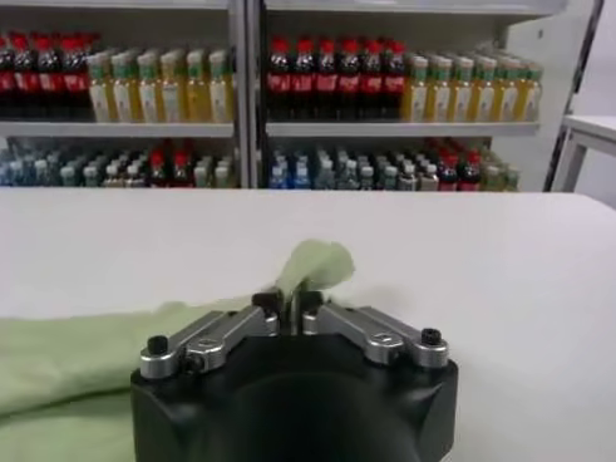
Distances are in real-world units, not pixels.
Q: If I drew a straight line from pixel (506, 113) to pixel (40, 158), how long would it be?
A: 1.51 m
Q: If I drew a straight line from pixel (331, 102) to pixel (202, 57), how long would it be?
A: 0.41 m
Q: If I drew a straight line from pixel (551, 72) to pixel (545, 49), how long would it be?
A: 0.08 m
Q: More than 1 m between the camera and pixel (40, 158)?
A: yes
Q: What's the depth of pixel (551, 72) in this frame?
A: 1.27 m
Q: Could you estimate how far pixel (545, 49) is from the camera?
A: 1.30 m
